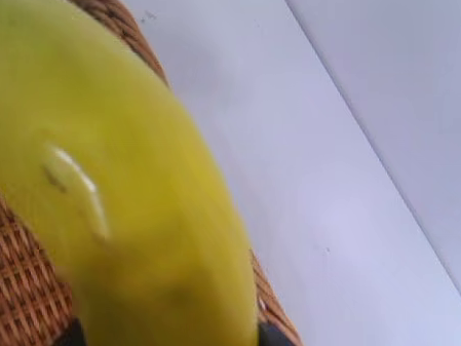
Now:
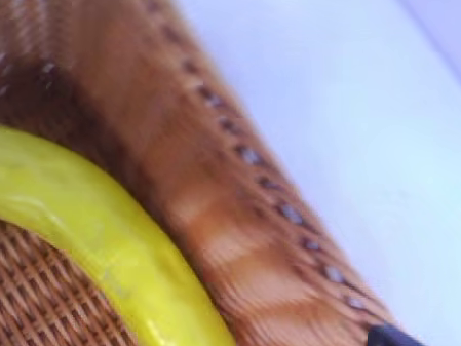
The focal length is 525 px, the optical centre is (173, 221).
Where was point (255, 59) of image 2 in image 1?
[232, 118]
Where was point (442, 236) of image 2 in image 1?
[361, 303]
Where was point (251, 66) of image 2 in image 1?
[227, 123]
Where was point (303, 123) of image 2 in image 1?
[263, 182]
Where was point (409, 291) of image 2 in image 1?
[326, 345]
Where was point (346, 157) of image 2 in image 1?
[294, 219]
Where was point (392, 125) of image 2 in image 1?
[337, 199]
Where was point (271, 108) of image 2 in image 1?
[238, 163]
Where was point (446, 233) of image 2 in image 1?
[365, 301]
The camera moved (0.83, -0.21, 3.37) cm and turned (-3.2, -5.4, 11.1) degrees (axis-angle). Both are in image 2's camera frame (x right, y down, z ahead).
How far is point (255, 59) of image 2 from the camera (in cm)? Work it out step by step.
Same point in image 1: (232, 118)
Lens distortion: small
Without the rotation = (232, 118) rotated by (3.2, 5.4, -11.1) degrees = (259, 71)
Parallax in y = 71 - 59 = 12 px
Pixels from centre = 71 - 221 = -150 px
Depth = (focal length · move down - pixels from centre · move ahead) / parallax = (525 · (-0.21) - (-150) · 3.37) / 12 = (-110.25 - (-505.5)) / 12 = 395.25 / 12 = 32.9 cm
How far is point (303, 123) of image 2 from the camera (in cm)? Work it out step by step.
Same point in image 1: (263, 182)
Lens distortion: small
Without the rotation = (263, 182) rotated by (3.2, 5.4, -11.1) degrees = (303, 129)
Parallax in y = 129 - 123 = 6 px, too small to triangulate
Estimated depth ≈ 32.7 cm
